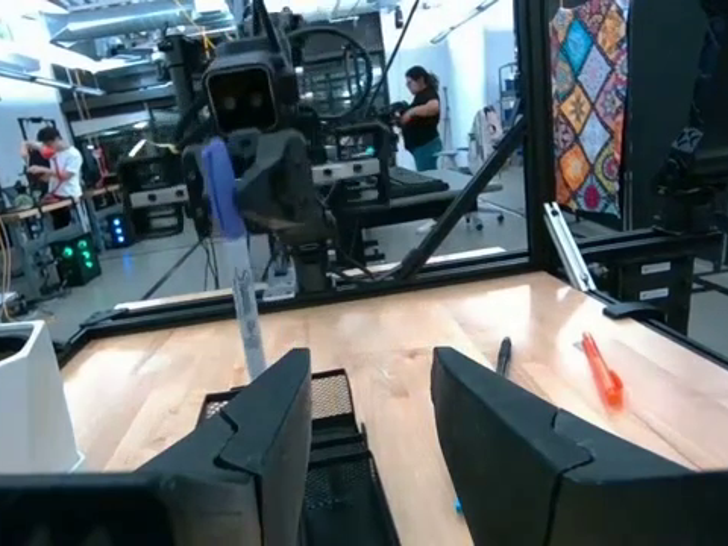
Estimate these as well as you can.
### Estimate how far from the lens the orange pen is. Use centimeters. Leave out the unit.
43.0

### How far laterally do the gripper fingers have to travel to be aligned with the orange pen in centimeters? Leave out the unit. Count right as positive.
24.3

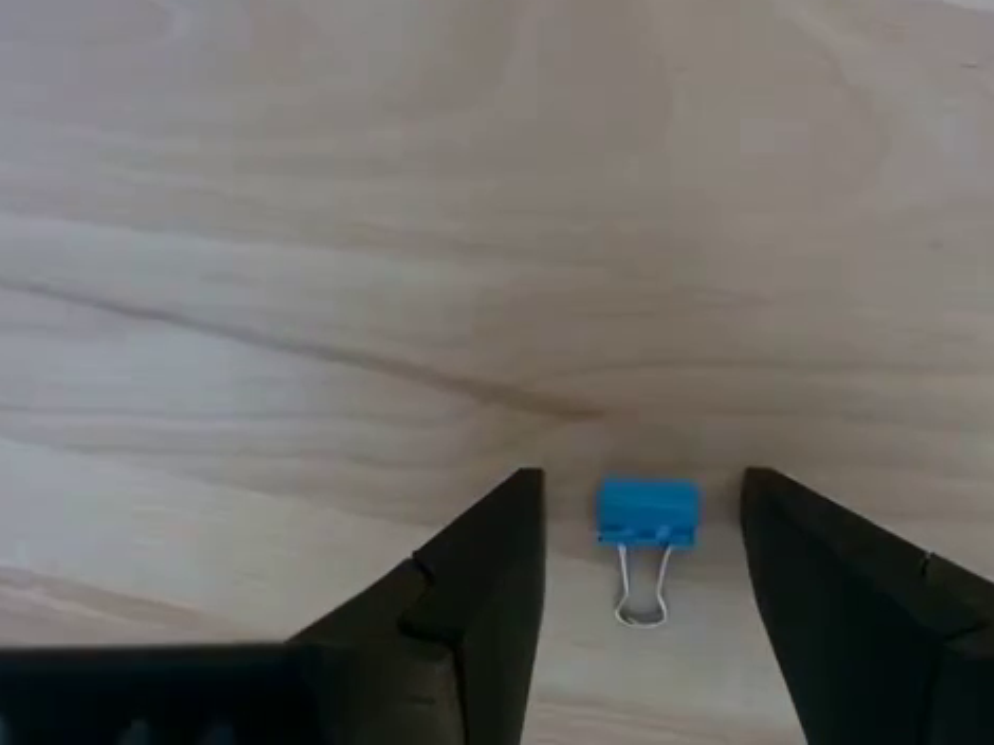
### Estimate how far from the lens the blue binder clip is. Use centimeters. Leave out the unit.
9.8

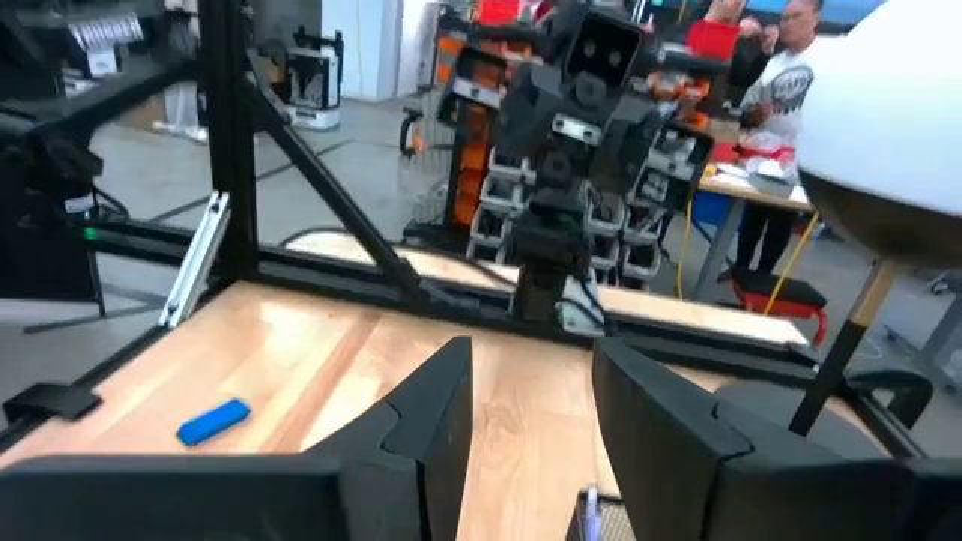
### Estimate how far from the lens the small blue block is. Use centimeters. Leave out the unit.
38.3

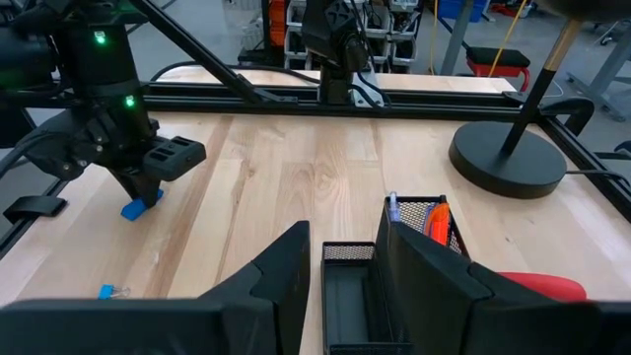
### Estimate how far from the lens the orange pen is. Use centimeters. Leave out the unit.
24.5

